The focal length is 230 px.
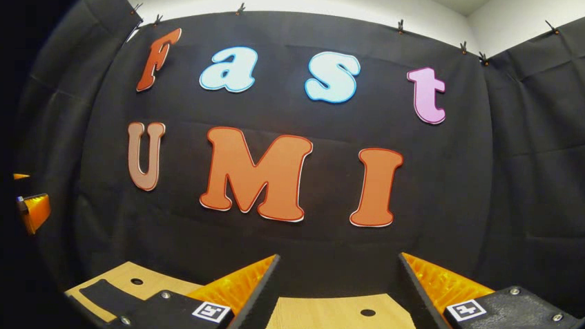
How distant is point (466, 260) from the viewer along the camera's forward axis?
708mm

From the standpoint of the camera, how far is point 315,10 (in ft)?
3.82

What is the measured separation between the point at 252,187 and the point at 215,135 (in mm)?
242

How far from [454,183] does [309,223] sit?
619mm

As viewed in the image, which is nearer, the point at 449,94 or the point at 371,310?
the point at 371,310

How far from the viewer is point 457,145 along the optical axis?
0.75 meters

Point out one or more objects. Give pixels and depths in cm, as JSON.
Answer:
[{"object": "worktop", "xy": [314, 314], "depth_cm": 60.9}]

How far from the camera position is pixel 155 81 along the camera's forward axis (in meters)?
0.77

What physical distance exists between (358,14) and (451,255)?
176.7cm

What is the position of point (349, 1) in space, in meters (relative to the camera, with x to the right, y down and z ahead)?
(0.345, -1.391, 1.199)

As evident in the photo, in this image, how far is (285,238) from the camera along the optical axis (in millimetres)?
731

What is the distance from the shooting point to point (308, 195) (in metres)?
0.73

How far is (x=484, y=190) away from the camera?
726 millimetres

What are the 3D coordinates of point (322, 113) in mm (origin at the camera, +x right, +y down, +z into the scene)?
(98, -198, 740)

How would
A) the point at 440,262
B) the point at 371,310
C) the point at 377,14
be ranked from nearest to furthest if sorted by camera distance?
1. the point at 371,310
2. the point at 440,262
3. the point at 377,14

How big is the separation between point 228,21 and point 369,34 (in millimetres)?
642

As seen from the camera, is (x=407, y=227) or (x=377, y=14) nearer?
(x=407, y=227)

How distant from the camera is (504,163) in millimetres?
654
